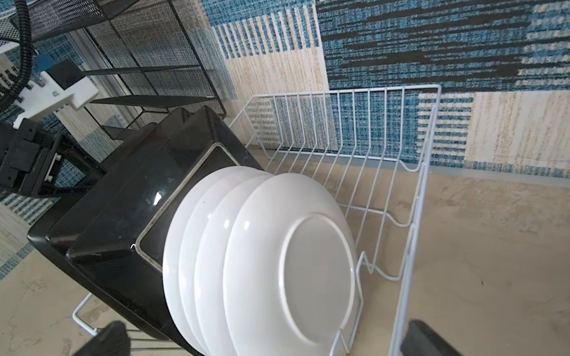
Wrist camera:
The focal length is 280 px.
How far is the surface at (94, 170) from me, looking through this camera? No need to be exact.

29 cm.

Is it the surface at (360, 352) or the surface at (535, 82) that's closer to the camera?

The surface at (360, 352).

Measure the surface at (360, 352) to the surface at (94, 170), straight line. No need to be exact.

34 cm.

camera to the surface at (44, 317) distance pls
No need to be exact.

47 cm.

How far from the camera would you say the surface at (565, 96) is? No need to be exact.

37 cm.

Looking at this photo, what's the depth of the surface at (531, 21)? No need to be exact.

34 cm.

What distance separates the surface at (475, 166) from the camera? No need to be exact.

47 cm.

